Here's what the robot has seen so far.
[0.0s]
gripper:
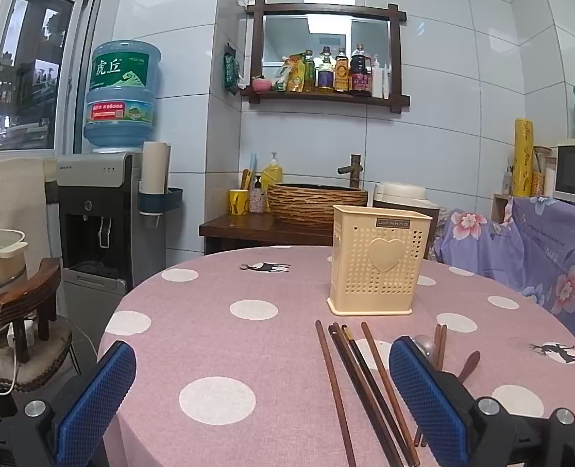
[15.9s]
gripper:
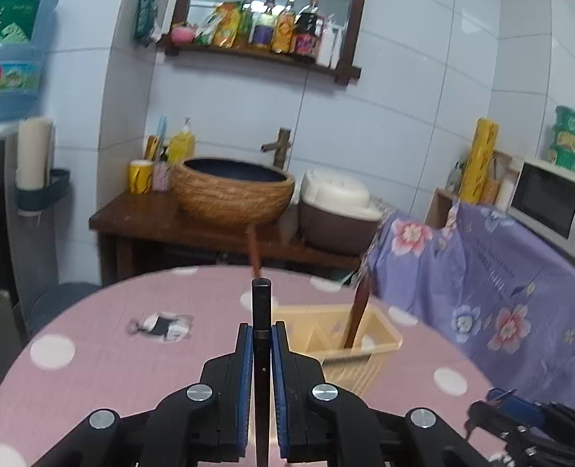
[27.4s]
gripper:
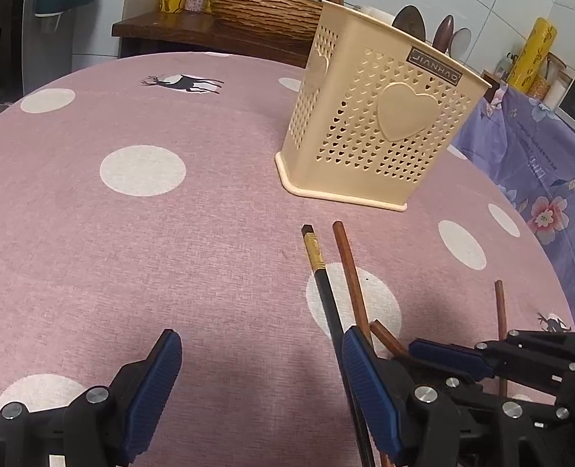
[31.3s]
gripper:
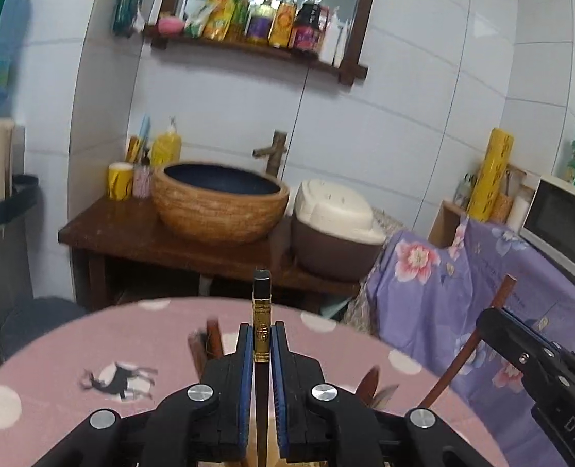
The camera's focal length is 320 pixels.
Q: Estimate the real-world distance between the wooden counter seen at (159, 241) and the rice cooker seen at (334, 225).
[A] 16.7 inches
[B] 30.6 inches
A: A
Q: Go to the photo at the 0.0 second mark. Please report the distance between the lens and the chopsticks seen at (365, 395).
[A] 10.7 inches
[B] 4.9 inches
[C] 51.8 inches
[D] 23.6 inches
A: A
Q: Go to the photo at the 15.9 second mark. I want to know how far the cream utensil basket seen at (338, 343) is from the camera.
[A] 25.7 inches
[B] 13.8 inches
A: B
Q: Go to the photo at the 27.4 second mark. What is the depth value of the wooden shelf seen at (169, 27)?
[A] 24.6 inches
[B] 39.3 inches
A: A
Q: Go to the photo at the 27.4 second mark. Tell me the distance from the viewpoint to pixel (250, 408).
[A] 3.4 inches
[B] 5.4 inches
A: B
